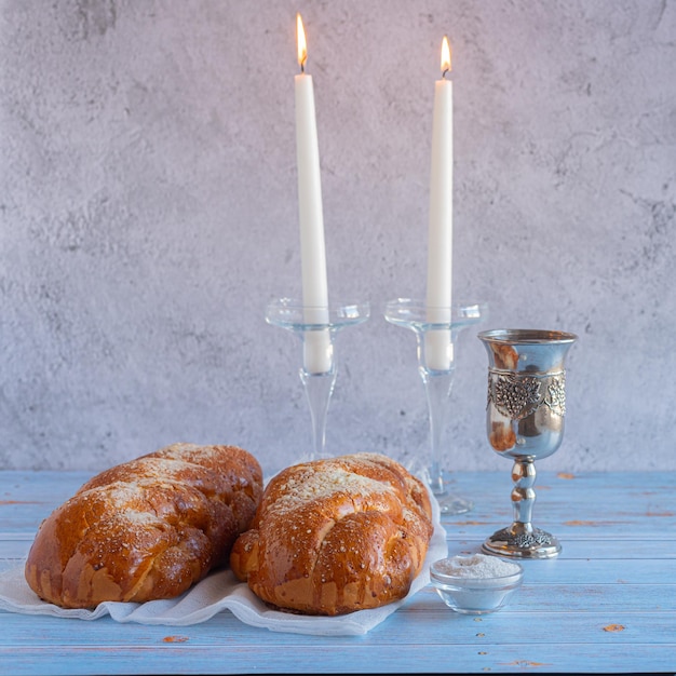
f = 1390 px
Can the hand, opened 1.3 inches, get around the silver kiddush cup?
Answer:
Nope
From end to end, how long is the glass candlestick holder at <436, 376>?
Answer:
6.5 inches
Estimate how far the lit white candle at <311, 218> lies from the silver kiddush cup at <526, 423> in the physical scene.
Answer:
9.6 inches
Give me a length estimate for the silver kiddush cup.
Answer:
6.6 inches
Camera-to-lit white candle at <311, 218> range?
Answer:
44.0 inches
